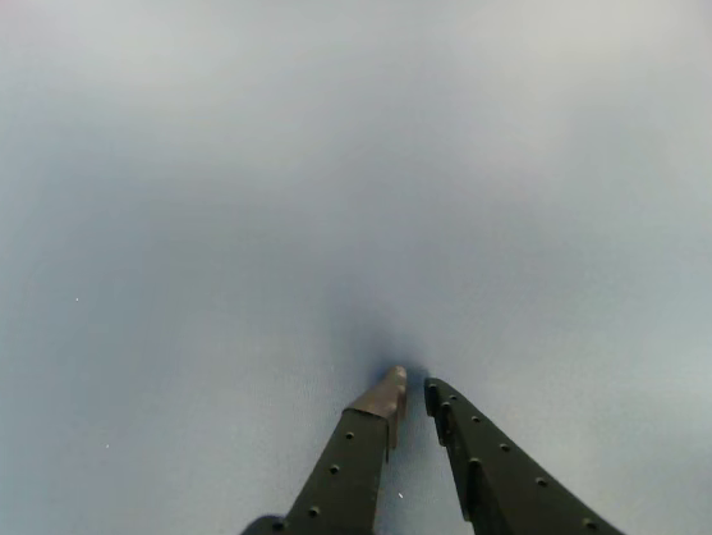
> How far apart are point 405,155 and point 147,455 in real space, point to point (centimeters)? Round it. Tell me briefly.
Somewhere around 15 centimeters.
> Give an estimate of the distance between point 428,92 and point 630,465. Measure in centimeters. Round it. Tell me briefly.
Best guess: 15 centimeters.
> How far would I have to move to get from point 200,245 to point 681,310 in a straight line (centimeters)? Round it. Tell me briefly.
Around 18 centimeters, point to point.
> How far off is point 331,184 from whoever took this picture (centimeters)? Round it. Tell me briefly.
The camera is 12 centimeters from point 331,184.
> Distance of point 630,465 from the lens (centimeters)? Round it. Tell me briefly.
11 centimeters from the camera.
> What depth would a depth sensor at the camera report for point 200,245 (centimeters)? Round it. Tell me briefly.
Its depth is about 12 centimeters.
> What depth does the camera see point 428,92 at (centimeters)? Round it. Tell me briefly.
About 12 centimeters.
